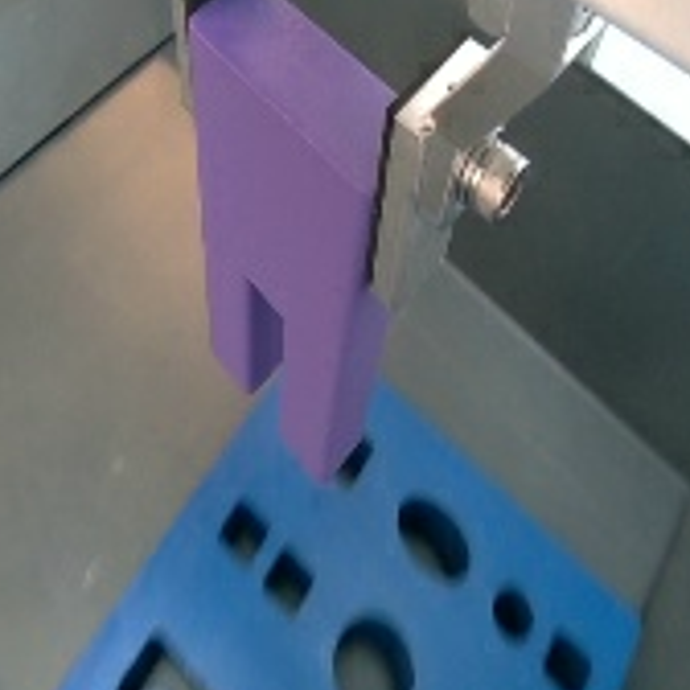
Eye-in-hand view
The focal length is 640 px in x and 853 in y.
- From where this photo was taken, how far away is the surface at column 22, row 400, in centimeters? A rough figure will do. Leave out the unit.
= 43
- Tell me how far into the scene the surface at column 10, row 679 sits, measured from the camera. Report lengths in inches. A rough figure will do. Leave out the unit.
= 14
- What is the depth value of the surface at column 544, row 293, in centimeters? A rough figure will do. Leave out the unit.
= 48
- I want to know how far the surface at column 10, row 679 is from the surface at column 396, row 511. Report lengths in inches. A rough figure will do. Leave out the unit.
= 9
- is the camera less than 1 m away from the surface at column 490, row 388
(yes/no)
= yes
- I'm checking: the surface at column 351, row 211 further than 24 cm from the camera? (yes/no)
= no
